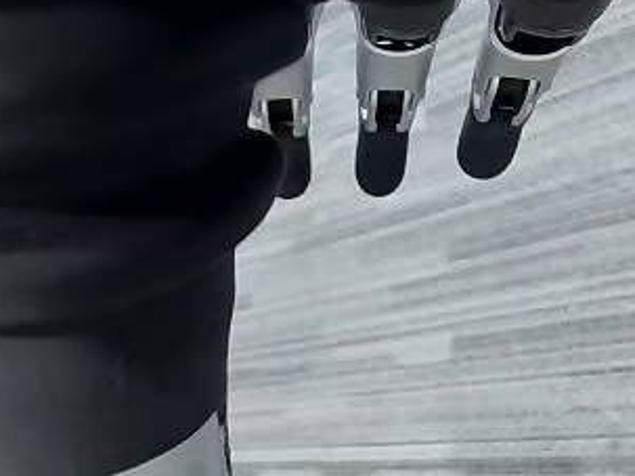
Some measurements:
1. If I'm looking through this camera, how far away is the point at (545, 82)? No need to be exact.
151 millimeters
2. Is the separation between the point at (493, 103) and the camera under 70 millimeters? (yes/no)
No
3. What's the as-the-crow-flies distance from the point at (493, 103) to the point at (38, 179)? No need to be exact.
131 millimeters
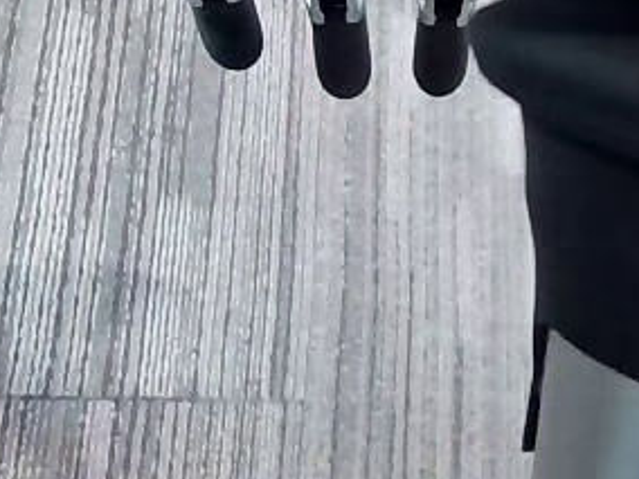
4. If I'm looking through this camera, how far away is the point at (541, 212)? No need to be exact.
68 millimeters
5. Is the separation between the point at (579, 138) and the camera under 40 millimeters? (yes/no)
No
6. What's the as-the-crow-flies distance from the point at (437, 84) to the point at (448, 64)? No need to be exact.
15 millimeters
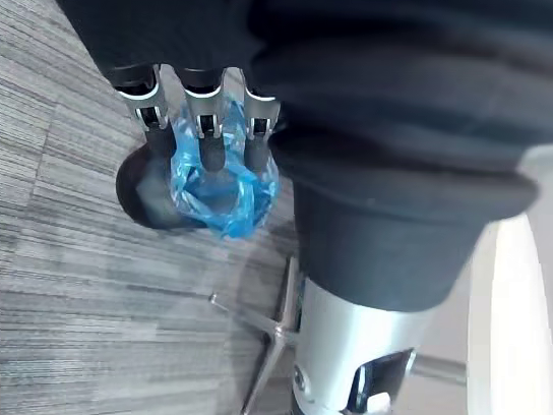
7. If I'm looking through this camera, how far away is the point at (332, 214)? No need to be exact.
69 millimeters
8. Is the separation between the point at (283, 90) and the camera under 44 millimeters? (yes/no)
No
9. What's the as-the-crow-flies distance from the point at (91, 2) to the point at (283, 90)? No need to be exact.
47 millimeters
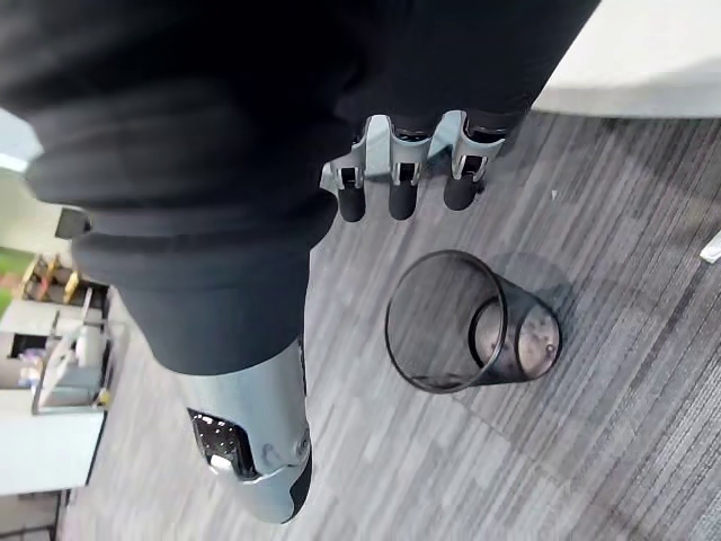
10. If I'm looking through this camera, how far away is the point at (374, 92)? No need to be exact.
66 millimeters
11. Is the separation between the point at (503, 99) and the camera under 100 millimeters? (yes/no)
Yes
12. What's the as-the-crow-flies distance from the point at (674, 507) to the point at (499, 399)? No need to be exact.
268 millimeters
